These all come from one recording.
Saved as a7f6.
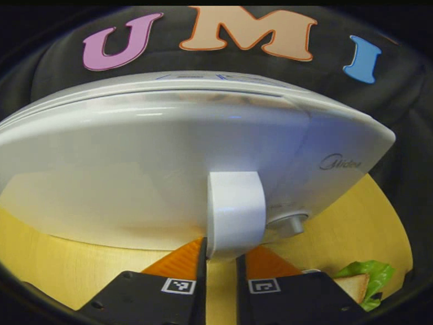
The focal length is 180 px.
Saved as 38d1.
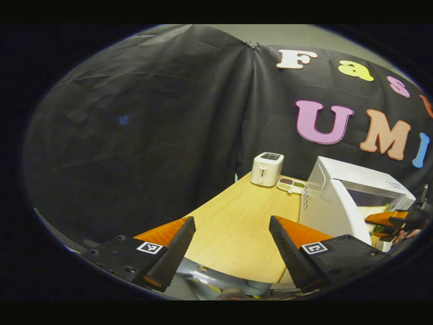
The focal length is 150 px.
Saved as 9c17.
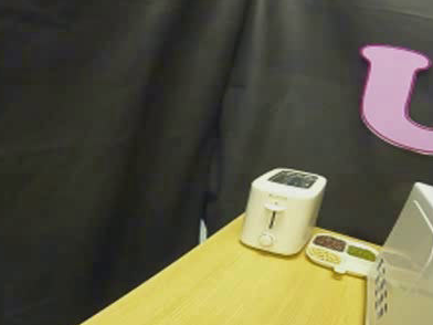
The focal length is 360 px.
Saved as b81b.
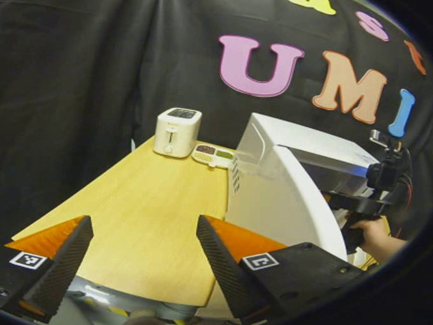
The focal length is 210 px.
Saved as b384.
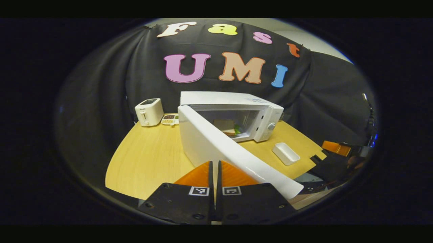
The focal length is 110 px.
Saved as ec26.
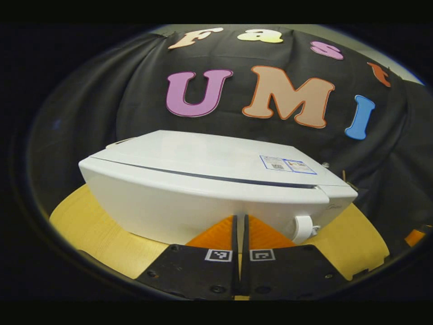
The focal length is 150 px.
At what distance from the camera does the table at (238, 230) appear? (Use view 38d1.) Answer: Around 0.365 meters.
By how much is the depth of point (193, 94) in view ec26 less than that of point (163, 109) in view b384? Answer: 0.195 meters.
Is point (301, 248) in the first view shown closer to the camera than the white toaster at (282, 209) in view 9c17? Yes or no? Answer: Yes.
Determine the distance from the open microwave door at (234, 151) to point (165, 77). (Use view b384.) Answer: Around 0.739 meters.
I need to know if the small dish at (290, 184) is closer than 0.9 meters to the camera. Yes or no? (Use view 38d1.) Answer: Yes.
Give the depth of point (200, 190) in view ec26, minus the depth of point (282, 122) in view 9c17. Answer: -0.683 meters.
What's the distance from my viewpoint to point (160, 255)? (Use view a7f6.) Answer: Around 0.182 meters.
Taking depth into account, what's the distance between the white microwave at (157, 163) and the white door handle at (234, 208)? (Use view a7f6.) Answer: Around 0.040 meters.
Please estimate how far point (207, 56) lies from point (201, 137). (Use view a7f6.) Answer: Around 0.453 meters.
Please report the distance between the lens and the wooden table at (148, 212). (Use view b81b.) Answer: Around 0.394 meters.
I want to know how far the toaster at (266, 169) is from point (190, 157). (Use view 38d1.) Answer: Around 0.339 meters.
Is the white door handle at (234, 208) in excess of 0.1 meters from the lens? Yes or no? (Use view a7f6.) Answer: No.
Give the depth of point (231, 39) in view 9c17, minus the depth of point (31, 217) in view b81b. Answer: 0.348 meters.
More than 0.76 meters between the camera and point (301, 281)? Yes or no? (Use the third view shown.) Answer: No.
